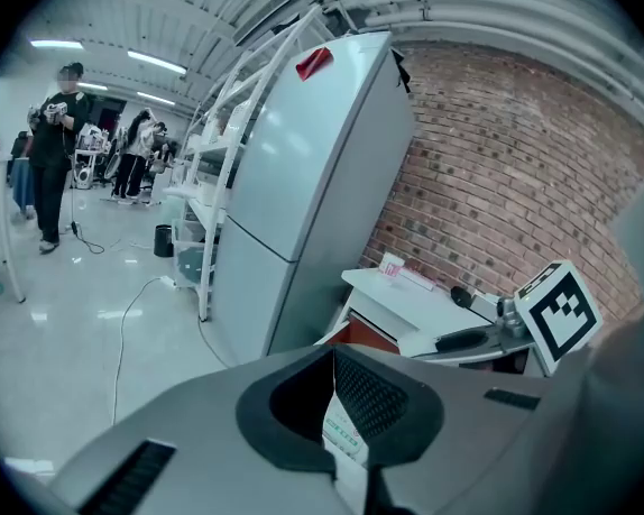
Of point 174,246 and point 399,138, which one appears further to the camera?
point 174,246

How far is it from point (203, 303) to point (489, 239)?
1.564 m

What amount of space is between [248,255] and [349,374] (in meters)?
0.602

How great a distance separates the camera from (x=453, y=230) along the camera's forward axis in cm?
69.0

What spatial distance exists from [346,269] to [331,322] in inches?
15.87

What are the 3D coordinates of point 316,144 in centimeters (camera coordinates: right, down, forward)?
(-1.7, -31.5, 42.5)

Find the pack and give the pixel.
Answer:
[341,428]

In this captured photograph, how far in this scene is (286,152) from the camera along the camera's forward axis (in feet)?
1.622

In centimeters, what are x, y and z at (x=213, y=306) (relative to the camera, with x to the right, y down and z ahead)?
(-62.5, 27.9, 87.1)

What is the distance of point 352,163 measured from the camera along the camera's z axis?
0.498 meters

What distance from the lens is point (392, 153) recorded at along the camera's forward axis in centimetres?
65.4

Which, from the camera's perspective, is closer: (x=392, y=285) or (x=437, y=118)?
(x=392, y=285)

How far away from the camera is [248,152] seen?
64.0 centimetres

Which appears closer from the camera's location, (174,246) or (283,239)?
(283,239)

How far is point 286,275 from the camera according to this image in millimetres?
501

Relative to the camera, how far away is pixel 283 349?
0.709 m

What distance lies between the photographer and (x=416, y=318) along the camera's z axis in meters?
0.304

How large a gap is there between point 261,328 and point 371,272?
1.432ft
